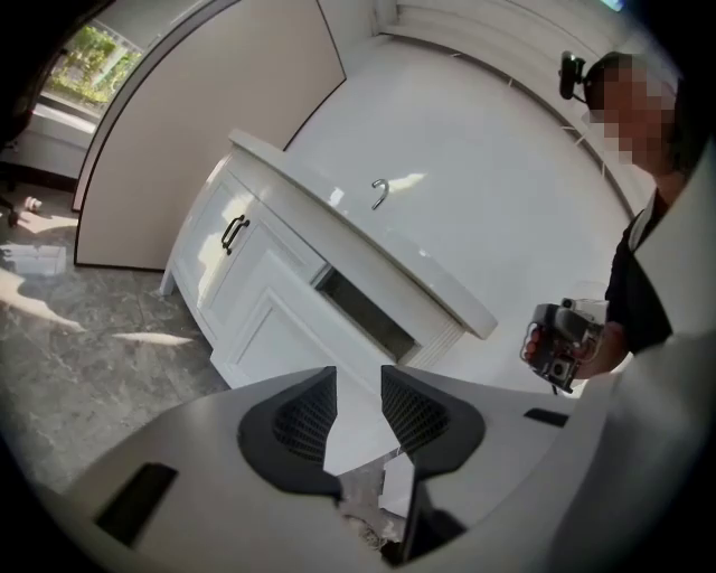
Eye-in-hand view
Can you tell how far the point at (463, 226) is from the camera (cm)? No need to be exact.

about 76 cm

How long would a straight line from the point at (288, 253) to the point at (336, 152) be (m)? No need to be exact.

about 0.87 m

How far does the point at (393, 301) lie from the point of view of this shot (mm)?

about 372 mm

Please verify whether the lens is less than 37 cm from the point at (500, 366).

no

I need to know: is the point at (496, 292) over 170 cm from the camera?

no

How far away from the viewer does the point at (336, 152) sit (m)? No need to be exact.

about 0.88 m

